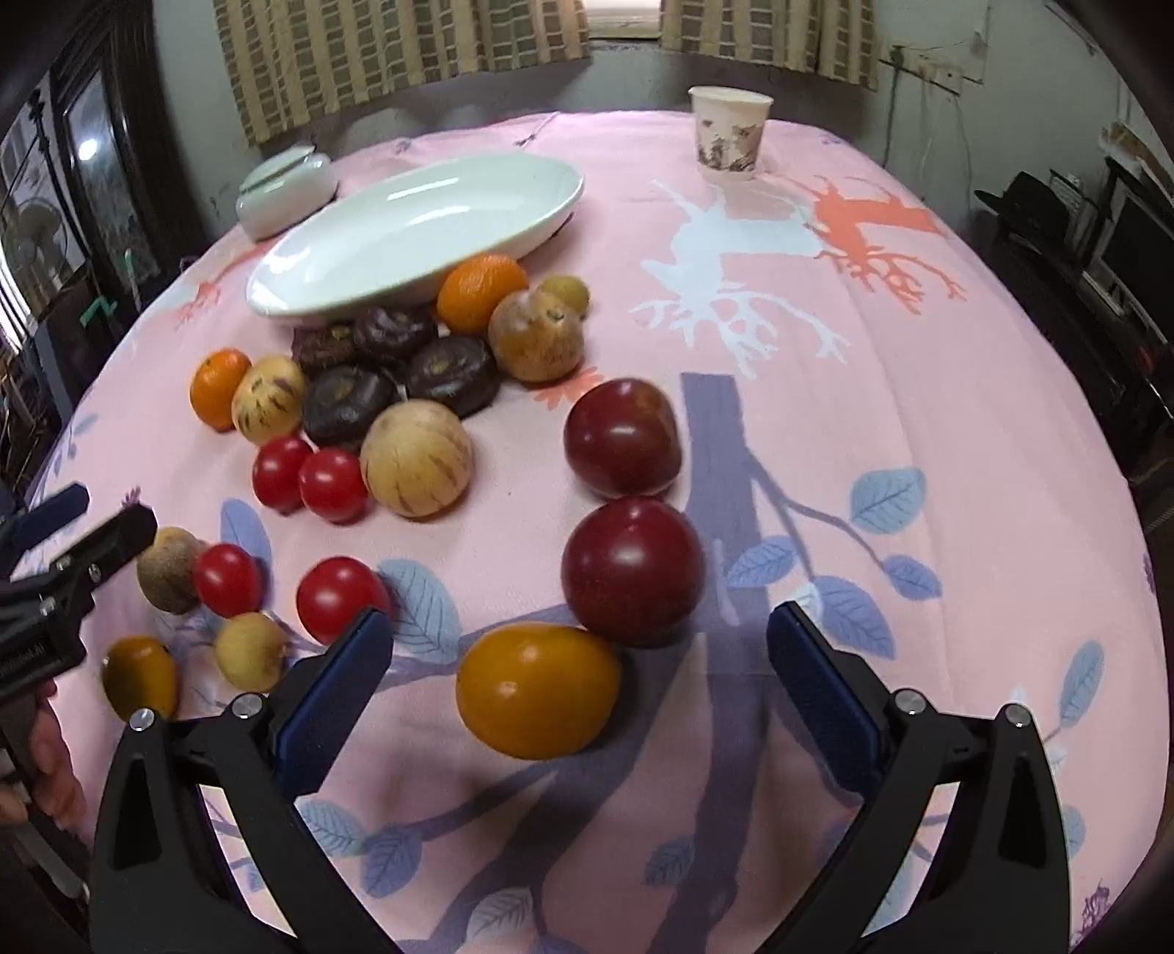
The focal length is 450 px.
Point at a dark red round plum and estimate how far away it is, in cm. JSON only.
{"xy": [633, 561], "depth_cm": 10.9}
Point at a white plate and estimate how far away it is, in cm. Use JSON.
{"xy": [389, 243], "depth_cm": 29.6}
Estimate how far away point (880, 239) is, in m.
0.239
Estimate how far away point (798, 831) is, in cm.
8.8
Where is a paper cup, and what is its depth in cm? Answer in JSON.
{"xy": [731, 117], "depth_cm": 26.7}
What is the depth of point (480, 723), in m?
0.095
